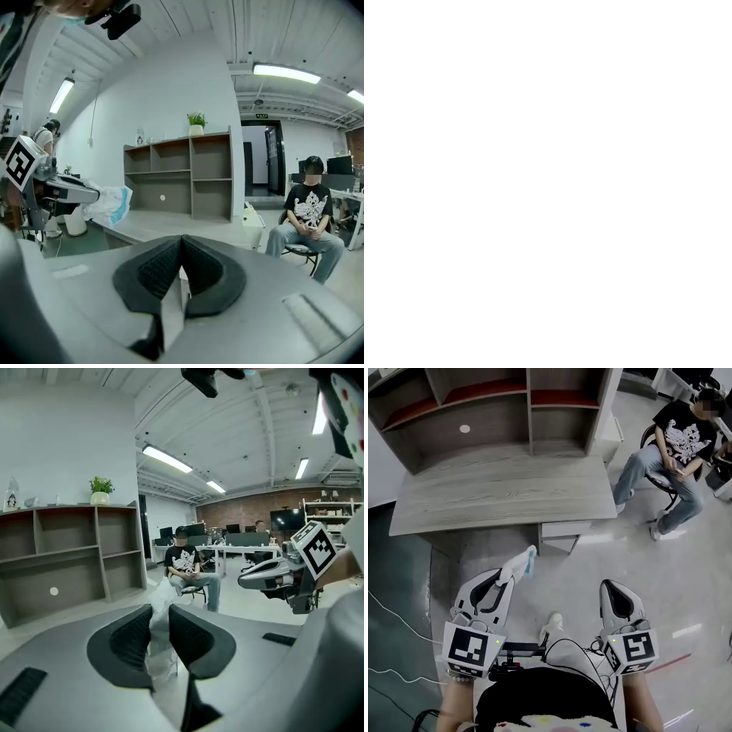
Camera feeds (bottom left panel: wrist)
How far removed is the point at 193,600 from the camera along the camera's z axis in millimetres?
1811

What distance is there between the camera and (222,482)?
3781 mm

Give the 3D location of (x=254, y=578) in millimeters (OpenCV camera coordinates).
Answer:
(151, 59, 215)

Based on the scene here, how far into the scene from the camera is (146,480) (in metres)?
3.096

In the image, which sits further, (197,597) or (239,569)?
(239,569)

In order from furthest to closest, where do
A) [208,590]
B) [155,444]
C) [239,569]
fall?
[239,569] → [155,444] → [208,590]

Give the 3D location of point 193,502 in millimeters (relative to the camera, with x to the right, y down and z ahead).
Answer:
(574, -2267, 5169)

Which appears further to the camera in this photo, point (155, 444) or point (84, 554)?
point (155, 444)

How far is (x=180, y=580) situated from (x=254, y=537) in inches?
64.16

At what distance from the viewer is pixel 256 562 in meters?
2.447

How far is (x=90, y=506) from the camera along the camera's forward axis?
43.2 centimetres

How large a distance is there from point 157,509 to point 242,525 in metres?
3.640

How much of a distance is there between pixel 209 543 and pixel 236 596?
1284mm

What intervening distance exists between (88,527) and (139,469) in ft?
8.414

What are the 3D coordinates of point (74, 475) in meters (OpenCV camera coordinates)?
(-0.624, -0.456, 0.406)

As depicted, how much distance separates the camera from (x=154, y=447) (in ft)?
4.372

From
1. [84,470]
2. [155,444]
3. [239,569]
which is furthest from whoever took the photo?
[239,569]

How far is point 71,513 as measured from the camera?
0.412 m

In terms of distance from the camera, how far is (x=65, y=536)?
416 millimetres

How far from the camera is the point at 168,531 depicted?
3556mm

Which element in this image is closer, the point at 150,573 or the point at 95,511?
the point at 95,511

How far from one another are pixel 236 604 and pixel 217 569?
1.005 m

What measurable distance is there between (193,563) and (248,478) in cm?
406.7
